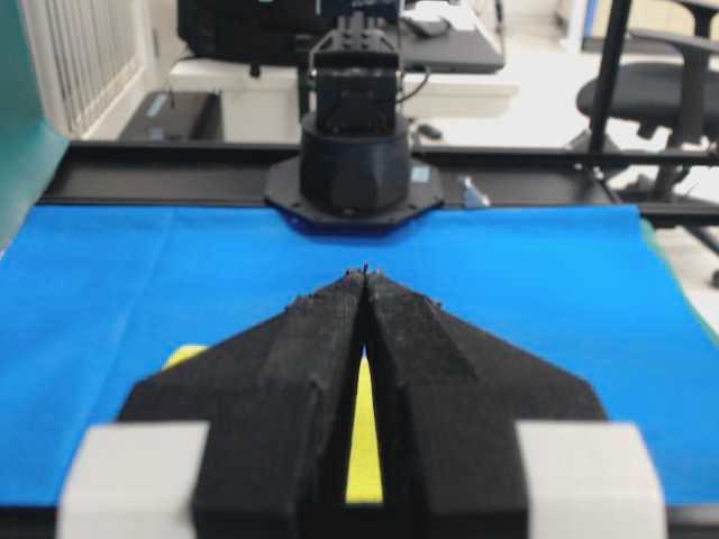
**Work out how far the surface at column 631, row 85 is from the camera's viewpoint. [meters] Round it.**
Approximately 2.06 m.

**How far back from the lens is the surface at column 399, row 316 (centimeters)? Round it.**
Around 11 cm.

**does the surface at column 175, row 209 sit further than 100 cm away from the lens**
No

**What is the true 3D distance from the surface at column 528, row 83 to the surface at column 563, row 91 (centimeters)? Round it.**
Just about 18 cm.

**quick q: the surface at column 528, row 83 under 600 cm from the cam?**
Yes

